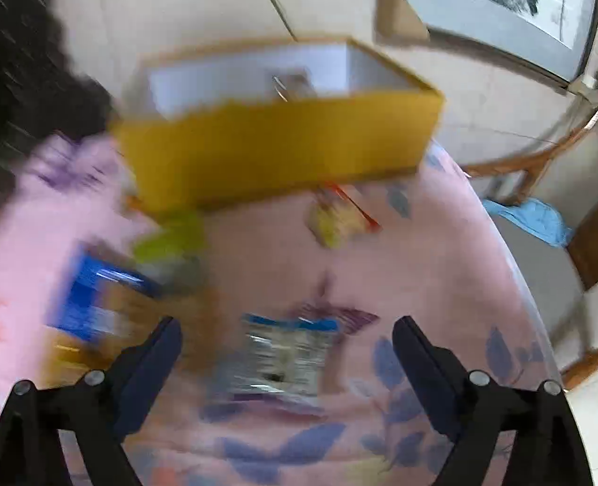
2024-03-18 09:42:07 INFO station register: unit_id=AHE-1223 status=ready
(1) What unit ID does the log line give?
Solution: The unit ID in the log line is AHE-1223.
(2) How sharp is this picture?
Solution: Blurry, especially on the left
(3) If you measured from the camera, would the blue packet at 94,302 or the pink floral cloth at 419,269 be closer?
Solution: The blue packet
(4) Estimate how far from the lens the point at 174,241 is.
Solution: 25.2 centimeters
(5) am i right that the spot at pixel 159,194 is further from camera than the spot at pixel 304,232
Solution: Nope
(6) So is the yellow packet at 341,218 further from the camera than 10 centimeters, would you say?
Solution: Yep
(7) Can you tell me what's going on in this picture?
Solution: A black two-fingered gripper is held over a table with a pink floral covering, where several small packets lie in front of an open yellow box, with a chair off to the right.
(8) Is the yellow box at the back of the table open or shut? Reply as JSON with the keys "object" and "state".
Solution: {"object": "yellow box", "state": "open"}
